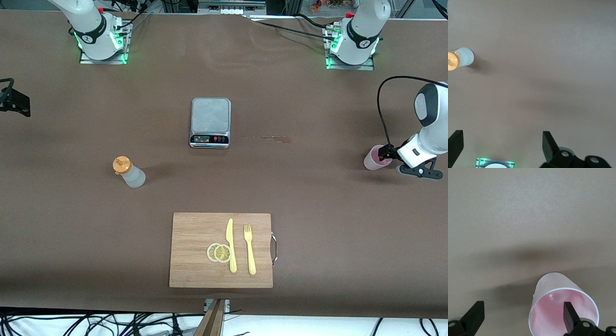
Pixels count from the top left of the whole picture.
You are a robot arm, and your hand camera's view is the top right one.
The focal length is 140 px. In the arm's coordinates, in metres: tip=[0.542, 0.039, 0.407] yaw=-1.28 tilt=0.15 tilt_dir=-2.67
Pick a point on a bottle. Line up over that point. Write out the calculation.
Bottle: at (456, 59)
Spot straight below the gripper: (506, 73)
Offset right in the picture: about -0.138 m
Offset up in the picture: about 0.072 m
Picture right, in the arm's axes = (cos(yaw), sin(yaw)) = (cos(-1.28), sin(-1.28)) = (0.287, -0.958)
Picture up, in the arm's axes = (-sin(yaw), cos(yaw)) = (0.958, 0.287)
Move = offset right * picture right + offset up * picture up = -0.138 * (0.287, -0.958) + 0.072 * (0.958, 0.287) = (0.029, 0.153) m
New position = tip + move = (0.542, 0.039) + (0.029, 0.153) = (0.571, 0.192) m
Length of the move = sqrt(0.029^2 + 0.153^2) = 0.156 m
Lined up to begin with (within 0.02 m)? 0.156 >= 0.02, so no
